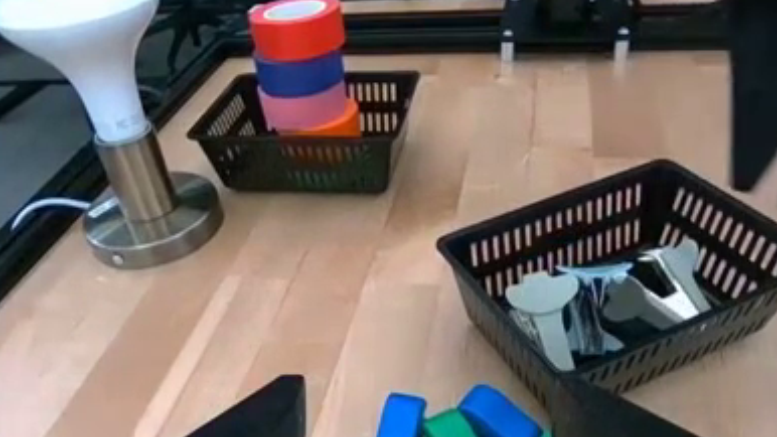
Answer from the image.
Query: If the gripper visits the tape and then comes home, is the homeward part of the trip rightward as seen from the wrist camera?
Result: Yes
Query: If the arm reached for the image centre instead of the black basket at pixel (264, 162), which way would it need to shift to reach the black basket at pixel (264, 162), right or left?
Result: Left
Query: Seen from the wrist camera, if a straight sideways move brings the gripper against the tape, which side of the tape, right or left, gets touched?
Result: Right
